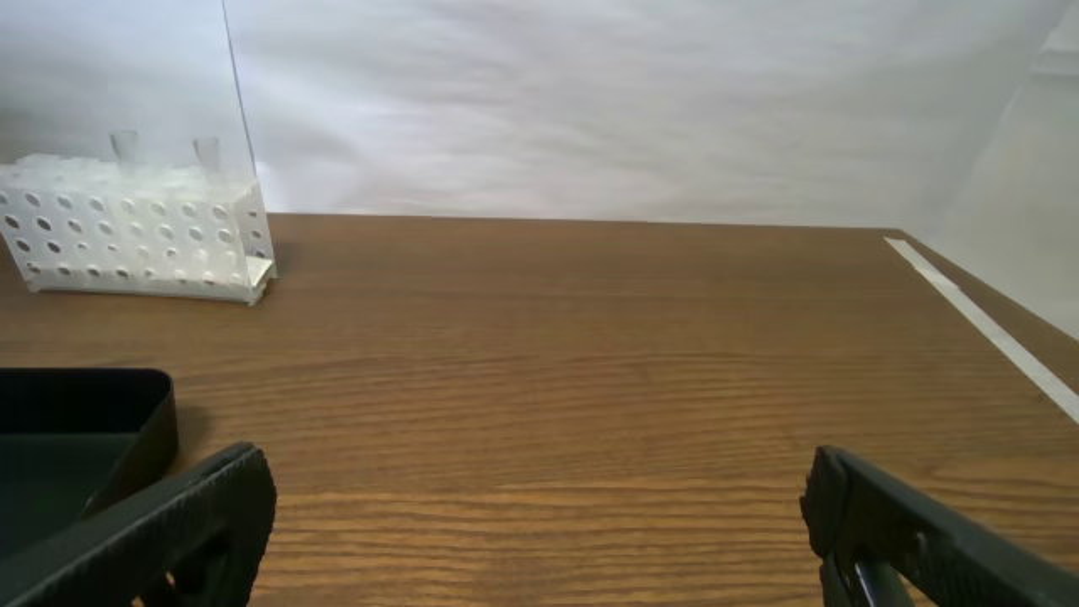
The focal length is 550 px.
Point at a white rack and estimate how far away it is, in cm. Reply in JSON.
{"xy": [147, 230], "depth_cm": 40.9}
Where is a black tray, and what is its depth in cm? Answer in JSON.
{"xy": [88, 418], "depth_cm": 30.9}
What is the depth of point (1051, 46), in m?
0.589
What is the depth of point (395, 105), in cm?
55.0
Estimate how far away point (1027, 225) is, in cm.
61.0
